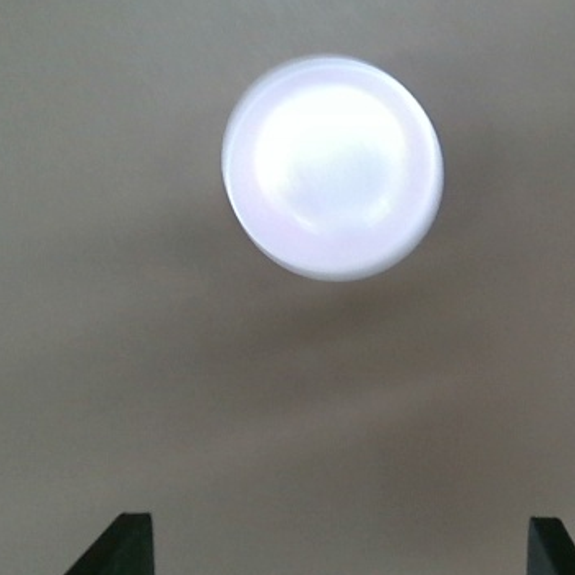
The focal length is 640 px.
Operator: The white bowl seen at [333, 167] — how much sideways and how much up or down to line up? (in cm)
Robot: left 2.1, then up 11.7
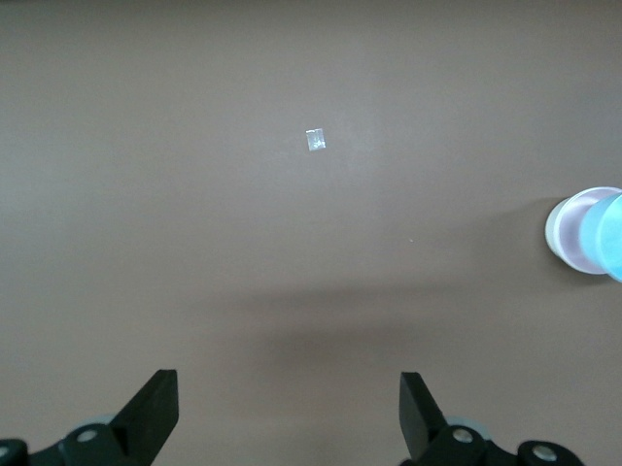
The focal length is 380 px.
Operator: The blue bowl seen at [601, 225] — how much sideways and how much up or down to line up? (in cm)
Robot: right 33.8, then up 5.2
